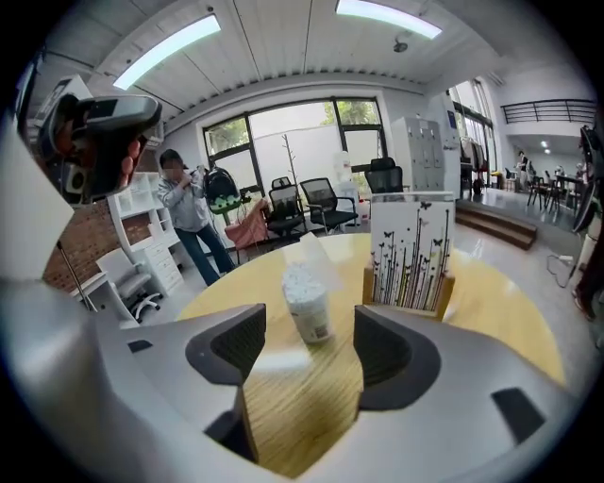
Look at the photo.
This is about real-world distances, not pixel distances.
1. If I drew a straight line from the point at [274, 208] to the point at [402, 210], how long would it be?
241.4 cm
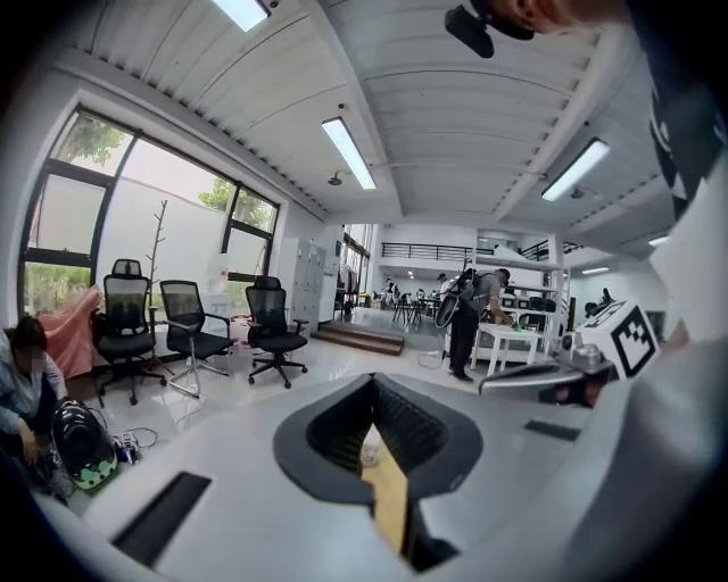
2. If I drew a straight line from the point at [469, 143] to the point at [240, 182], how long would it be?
331.0 cm
